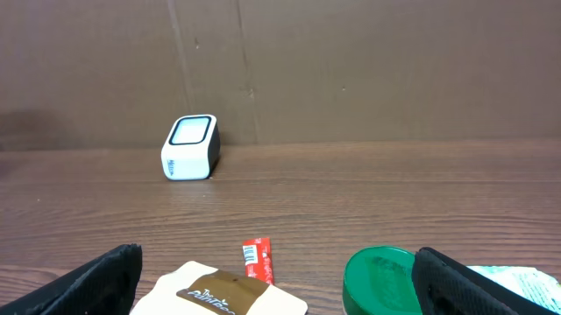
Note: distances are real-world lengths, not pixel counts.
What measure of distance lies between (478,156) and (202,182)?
496 mm

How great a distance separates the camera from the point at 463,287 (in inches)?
2.73

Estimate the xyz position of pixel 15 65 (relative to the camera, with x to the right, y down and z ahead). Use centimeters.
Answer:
(-63.4, -22.0, 68.0)

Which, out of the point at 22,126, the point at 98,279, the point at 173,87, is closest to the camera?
the point at 98,279

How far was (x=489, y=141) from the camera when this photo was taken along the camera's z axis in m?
0.544

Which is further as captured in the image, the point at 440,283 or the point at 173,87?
the point at 173,87

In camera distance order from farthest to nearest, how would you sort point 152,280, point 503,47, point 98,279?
point 503,47 > point 152,280 > point 98,279

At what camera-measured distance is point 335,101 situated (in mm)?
587

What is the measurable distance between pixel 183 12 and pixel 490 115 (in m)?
0.633

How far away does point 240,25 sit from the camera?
0.554 m

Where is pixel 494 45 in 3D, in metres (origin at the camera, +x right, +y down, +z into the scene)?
(0.381, -0.196, 0.495)

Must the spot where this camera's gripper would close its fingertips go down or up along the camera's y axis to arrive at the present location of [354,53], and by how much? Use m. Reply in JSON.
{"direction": "up", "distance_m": 0.230}

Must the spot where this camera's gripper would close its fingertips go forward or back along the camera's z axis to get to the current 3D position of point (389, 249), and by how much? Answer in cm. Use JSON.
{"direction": "forward", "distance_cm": 12.6}

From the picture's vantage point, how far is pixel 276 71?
1.905ft

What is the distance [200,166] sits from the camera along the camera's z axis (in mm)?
516

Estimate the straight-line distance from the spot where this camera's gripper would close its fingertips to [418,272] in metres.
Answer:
0.046

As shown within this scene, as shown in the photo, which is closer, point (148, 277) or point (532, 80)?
point (148, 277)

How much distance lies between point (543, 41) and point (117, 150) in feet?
2.991

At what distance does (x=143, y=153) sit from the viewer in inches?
26.52

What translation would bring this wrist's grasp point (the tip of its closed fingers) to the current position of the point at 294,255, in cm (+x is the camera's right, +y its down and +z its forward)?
(1.9, 8.2, 24.1)

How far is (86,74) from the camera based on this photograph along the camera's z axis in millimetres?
659

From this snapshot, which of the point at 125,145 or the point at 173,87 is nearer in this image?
the point at 173,87

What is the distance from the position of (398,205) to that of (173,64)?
523 mm

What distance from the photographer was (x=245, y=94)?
0.613 metres

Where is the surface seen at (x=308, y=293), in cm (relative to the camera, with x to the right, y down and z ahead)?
(3.1, 13.9, 28.7)

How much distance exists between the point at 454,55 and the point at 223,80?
0.447 meters

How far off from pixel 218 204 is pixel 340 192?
0.629 feet
